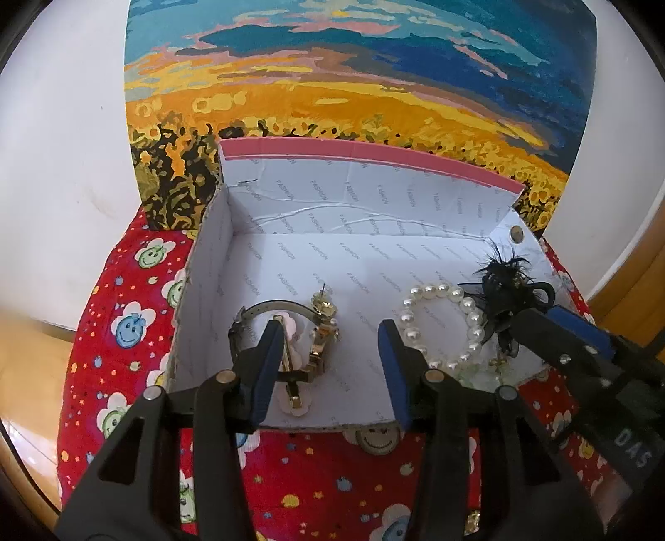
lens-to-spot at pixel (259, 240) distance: 21.4 cm
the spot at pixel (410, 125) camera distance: 17.6 cm
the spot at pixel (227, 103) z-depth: 15.0 cm
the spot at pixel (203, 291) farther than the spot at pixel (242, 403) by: 7.5 cm
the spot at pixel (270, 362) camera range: 9.2 cm
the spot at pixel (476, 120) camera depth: 17.1 cm
